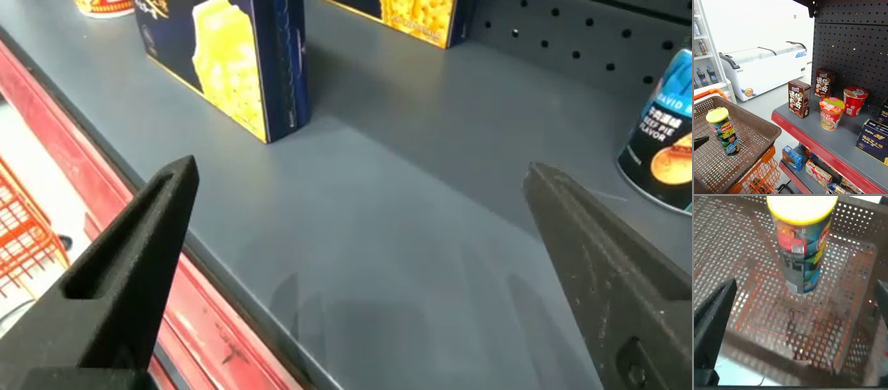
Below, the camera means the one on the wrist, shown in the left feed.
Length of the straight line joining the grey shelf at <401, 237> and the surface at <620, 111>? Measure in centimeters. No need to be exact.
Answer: 16 centimeters
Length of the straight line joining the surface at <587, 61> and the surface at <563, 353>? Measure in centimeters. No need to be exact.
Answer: 20 centimeters
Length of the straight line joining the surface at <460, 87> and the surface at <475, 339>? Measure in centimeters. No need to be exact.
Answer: 15 centimeters
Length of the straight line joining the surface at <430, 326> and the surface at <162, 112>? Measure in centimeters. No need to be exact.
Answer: 18 centimeters
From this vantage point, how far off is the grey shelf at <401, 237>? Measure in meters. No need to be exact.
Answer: 0.18 meters
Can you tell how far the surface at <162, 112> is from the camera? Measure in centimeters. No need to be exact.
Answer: 24 centimeters
